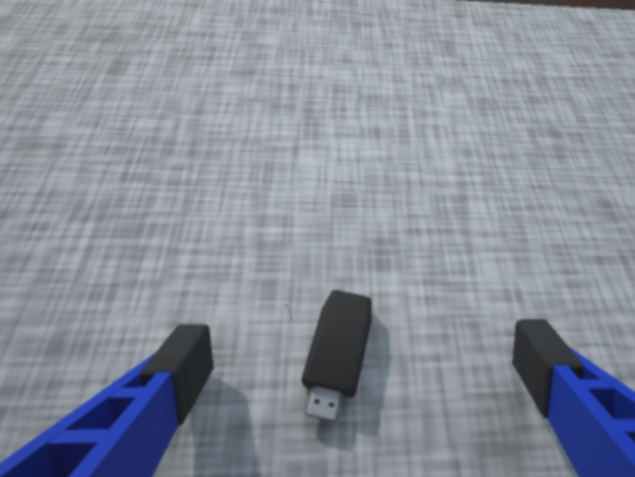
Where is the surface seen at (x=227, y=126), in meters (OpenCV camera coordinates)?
(-0.033, -0.043, 0.172)

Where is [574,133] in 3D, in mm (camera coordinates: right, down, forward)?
(104, -43, 169)

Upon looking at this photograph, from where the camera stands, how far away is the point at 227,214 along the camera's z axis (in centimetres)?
14.9

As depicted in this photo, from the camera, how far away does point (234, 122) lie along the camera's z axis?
0.173 m

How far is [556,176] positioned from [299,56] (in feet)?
0.393

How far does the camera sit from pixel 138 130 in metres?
0.171

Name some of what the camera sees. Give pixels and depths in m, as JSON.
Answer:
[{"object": "plug", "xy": [337, 353], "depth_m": 0.115}]

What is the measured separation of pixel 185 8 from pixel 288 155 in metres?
0.109

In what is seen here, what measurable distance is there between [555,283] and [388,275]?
0.053 m

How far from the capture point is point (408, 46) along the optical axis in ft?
0.661

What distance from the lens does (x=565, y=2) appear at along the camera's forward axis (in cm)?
178.1

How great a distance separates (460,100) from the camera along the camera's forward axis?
18.0 cm

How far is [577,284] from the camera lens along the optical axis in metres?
0.132

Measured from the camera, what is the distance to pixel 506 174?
157mm

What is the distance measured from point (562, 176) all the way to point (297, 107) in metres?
0.106
